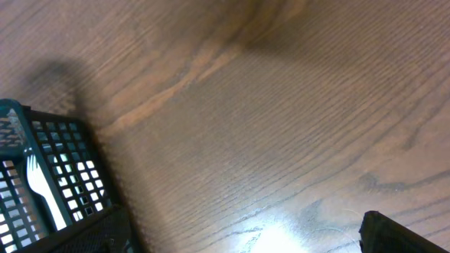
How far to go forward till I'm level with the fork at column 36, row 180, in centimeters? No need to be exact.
19 centimeters
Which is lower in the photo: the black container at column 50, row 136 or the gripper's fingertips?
The gripper's fingertips
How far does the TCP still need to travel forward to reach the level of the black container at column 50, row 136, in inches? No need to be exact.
6 inches
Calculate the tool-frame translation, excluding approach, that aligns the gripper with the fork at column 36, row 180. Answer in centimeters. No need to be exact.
26 centimeters to the left and 11 centimeters down
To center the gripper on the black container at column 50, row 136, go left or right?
Left
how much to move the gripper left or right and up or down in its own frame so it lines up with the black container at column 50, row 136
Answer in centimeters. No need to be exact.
20 centimeters to the left and 3 centimeters down
